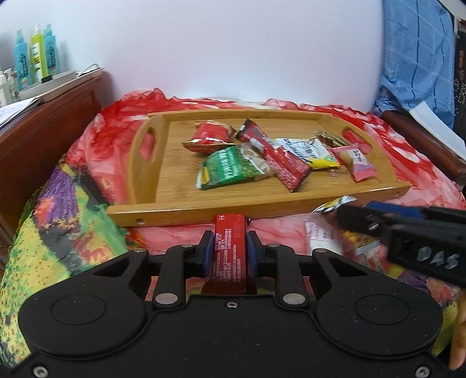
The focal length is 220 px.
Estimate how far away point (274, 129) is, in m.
0.368
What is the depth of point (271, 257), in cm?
9.8
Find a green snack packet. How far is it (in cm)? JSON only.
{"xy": [236, 163], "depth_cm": 23.5}
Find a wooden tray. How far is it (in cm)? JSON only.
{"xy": [164, 196], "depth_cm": 22.4}
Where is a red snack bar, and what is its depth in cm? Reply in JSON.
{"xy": [291, 169], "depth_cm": 23.8}
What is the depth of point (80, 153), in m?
0.316
